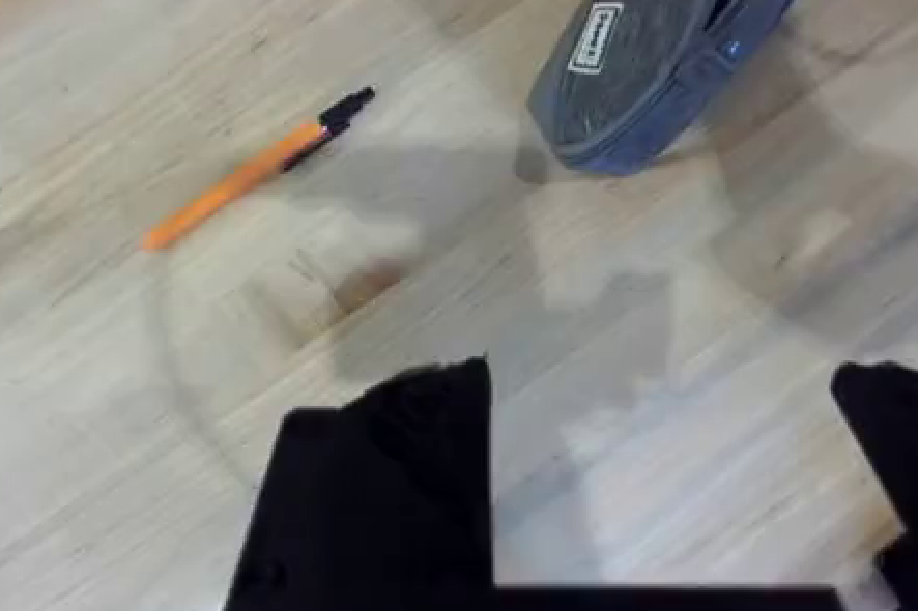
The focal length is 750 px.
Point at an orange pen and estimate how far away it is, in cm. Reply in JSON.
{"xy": [276, 160], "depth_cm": 40.7}
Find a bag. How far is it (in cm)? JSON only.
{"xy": [686, 5], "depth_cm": 34.5}
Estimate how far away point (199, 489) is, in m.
0.420
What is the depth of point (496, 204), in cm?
43.1
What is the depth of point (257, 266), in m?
0.414
